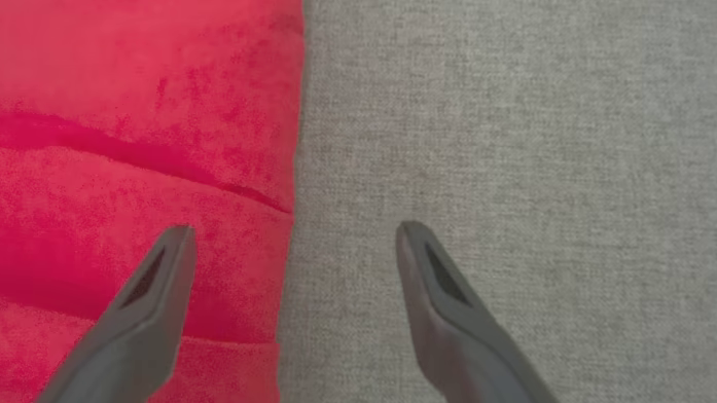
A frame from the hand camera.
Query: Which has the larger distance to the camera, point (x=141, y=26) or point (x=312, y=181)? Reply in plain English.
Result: Point (x=312, y=181) lies farther out.
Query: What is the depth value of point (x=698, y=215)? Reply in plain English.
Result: Maybe 5.5 inches.
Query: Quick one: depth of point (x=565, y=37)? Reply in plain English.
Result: 6.0 inches or so.
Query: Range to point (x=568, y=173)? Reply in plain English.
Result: It's about 5.7 inches away.
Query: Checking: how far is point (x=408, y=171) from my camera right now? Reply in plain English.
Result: The camera is 5.7 inches from point (x=408, y=171).
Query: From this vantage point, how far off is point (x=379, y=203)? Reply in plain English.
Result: Approximately 5.7 inches.
